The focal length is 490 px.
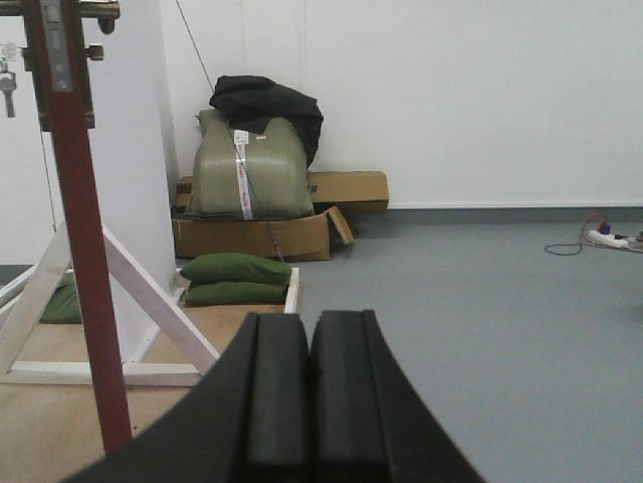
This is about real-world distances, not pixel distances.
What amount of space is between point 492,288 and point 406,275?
1.271 feet

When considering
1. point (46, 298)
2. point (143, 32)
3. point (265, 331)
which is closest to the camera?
point (265, 331)

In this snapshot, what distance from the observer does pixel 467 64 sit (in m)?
2.75

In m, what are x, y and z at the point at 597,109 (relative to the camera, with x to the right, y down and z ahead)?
(1.591, -0.607, 2.783)

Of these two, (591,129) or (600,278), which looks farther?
(591,129)

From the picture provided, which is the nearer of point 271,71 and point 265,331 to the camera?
point 265,331

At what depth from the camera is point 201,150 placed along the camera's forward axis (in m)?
2.52

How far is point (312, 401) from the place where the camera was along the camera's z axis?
8.8 cm

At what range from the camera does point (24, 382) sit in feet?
5.31

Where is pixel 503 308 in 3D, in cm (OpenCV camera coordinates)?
(79.8, 36.8, 206.0)

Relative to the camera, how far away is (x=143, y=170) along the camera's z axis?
6.009 feet

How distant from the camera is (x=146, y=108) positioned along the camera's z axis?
1.87 metres

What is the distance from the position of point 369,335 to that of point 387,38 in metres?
2.84

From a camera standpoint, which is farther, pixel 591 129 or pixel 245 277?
pixel 591 129

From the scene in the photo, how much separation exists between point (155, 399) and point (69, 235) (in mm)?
1024

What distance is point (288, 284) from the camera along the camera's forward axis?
212.3 cm

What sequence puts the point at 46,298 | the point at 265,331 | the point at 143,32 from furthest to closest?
the point at 143,32
the point at 46,298
the point at 265,331

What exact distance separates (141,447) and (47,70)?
2.155 feet

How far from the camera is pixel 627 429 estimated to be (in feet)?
4.58

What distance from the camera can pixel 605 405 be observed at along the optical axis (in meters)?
1.49

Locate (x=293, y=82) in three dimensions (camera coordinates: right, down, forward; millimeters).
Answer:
(-91, -776, 2829)

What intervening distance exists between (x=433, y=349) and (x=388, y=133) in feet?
4.83

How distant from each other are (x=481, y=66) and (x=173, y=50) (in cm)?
171.2
